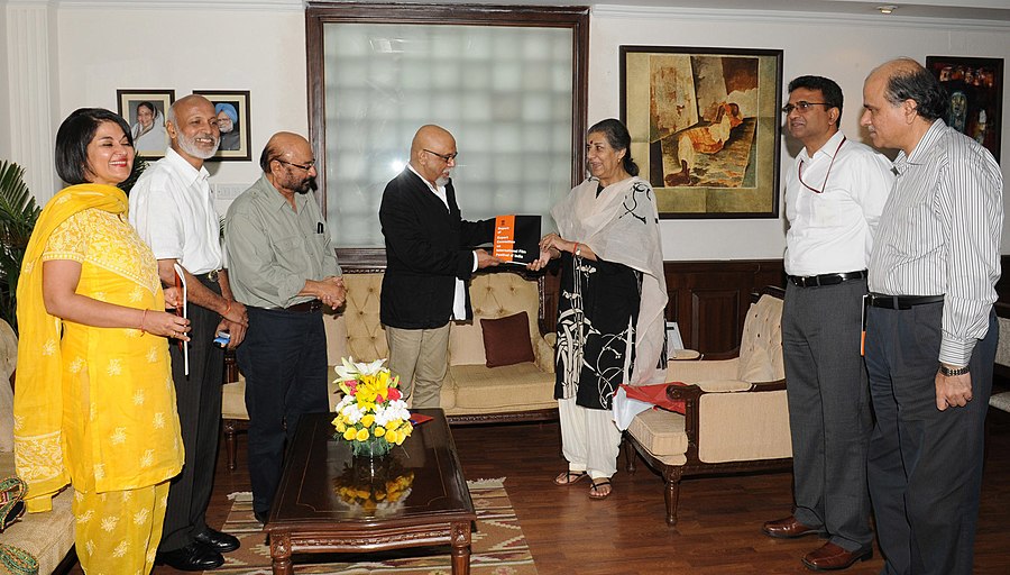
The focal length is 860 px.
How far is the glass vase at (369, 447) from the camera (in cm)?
324.2
